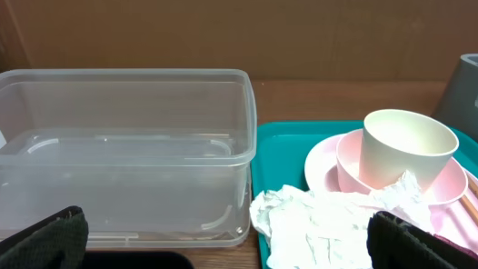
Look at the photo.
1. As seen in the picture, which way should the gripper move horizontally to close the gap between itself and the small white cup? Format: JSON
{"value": "right"}
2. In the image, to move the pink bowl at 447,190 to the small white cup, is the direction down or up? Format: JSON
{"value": "up"}
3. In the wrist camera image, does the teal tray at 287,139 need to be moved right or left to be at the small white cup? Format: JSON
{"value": "right"}
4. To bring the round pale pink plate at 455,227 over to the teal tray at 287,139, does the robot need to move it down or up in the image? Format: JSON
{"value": "up"}
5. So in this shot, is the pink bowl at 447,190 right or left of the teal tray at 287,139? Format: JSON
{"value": "right"}
